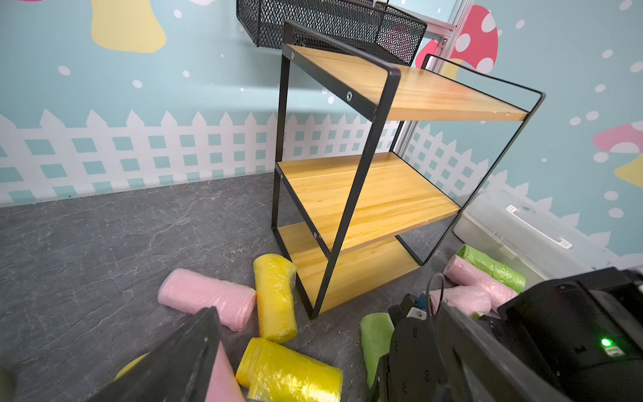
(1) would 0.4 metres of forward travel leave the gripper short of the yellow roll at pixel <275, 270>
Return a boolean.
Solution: False
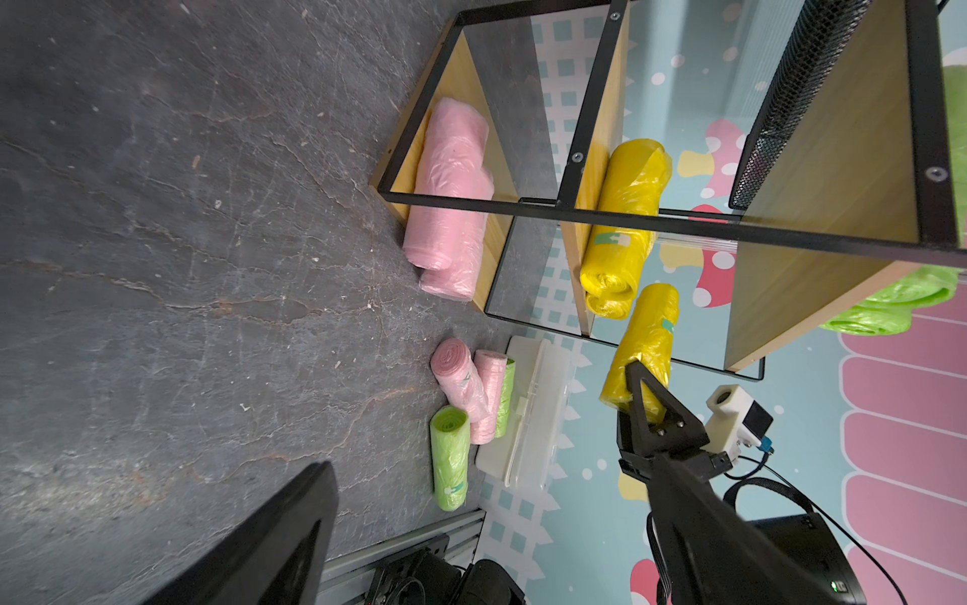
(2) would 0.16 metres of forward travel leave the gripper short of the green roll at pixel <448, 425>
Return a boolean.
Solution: True
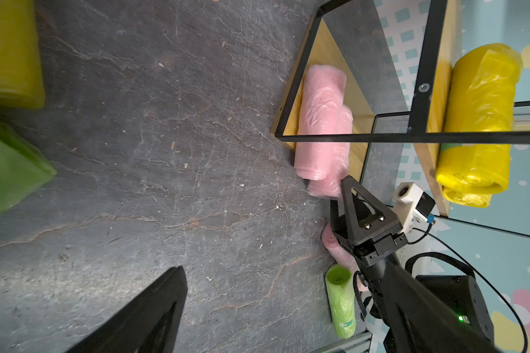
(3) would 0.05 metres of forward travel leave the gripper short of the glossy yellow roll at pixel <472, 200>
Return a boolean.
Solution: True
